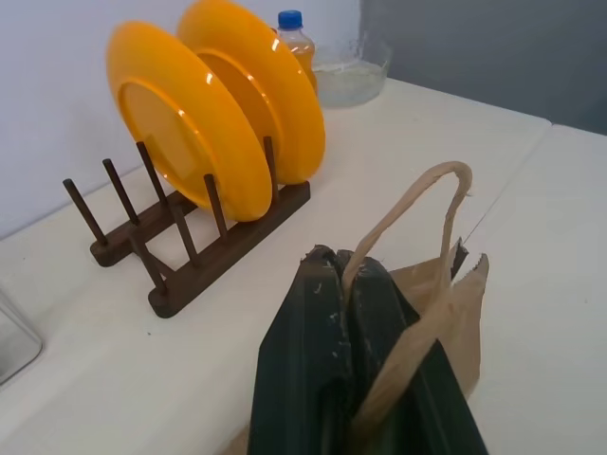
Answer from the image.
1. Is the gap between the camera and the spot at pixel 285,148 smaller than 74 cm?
yes
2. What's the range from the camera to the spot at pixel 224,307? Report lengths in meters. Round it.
0.33 m
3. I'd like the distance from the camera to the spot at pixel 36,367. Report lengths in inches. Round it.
12 in
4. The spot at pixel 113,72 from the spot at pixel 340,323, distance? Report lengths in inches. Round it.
12 in
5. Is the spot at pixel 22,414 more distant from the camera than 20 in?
no
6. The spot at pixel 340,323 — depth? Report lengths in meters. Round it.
0.07 m
